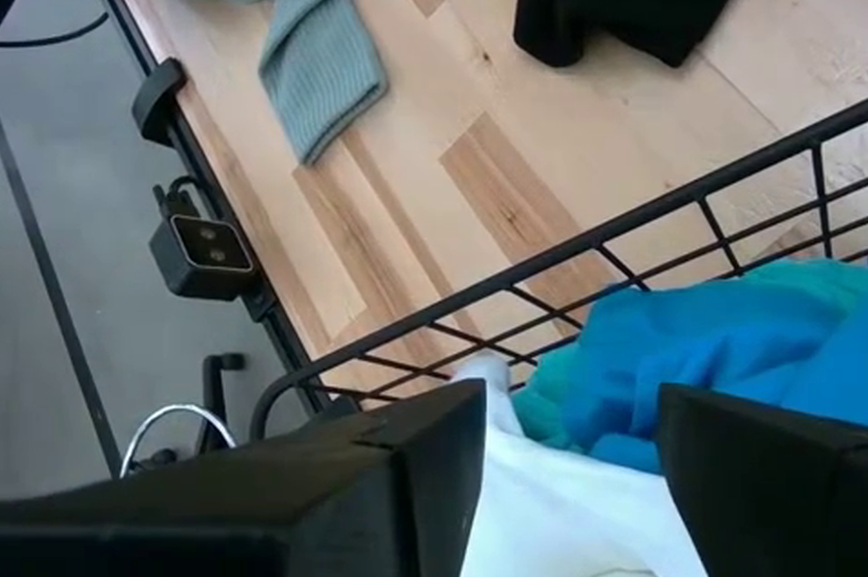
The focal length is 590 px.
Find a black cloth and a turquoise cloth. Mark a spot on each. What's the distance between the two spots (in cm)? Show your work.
Black cloth: pixel (658, 11), depth ≈ 27.4 cm
Turquoise cloth: pixel (320, 66), depth ≈ 37.3 cm
Gap in the image plane ≈ 19.3 cm
Depth gap = 37.3 − 27.4 = 9.9 cm
Straight-line distance = √(gap in the image plane² + depth gap²) = √(19.3² + 9.9²) = 21.7 cm
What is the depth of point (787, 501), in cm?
6.5
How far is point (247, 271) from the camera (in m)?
0.38
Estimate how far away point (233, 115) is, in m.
0.42
